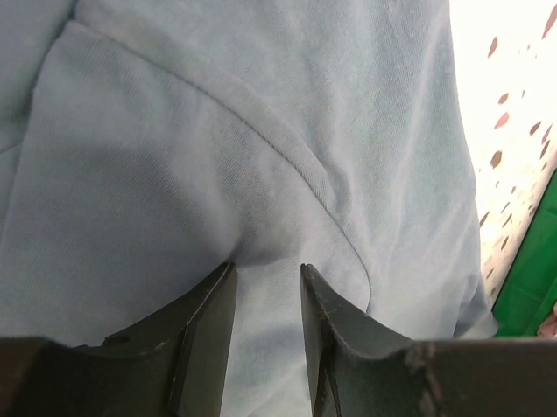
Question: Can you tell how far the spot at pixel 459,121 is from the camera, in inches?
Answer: 7.8

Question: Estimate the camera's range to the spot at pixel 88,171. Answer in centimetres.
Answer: 10.1

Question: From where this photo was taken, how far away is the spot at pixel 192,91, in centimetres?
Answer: 10.8

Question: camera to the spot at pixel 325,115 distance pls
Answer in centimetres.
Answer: 14.0

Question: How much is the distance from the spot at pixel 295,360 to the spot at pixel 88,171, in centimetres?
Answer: 16.0

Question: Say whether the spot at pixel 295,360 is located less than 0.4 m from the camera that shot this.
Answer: yes

